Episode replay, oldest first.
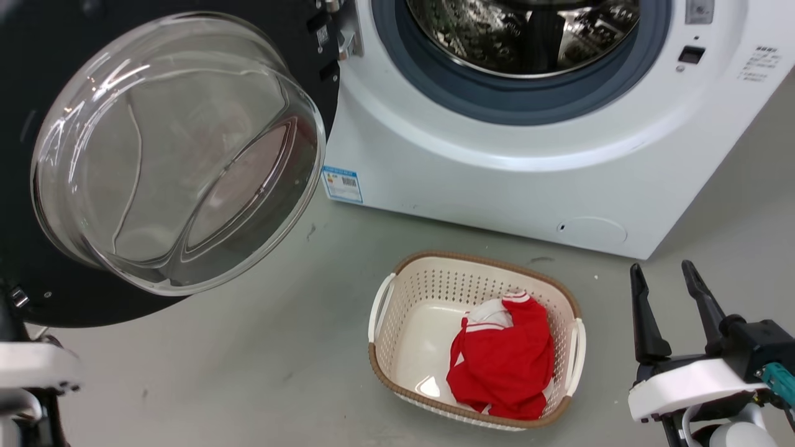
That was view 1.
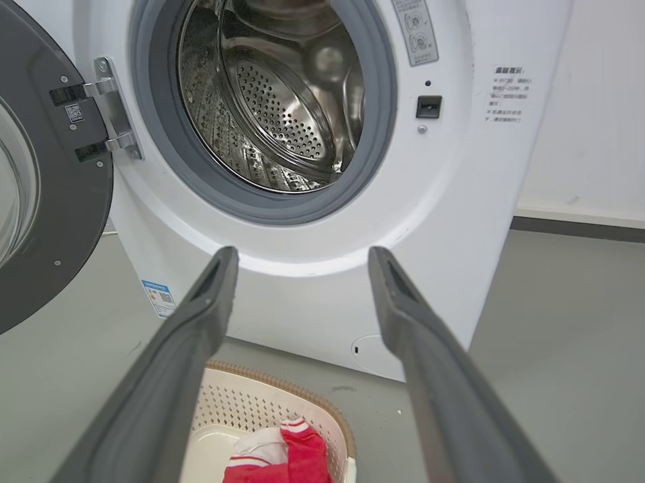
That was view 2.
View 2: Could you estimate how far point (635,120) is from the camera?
76.5 centimetres

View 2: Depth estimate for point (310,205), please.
44.2 centimetres

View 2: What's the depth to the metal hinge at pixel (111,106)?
43.2 centimetres

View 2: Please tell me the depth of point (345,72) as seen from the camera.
69.8 centimetres

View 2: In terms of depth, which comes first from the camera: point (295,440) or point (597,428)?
point (295,440)

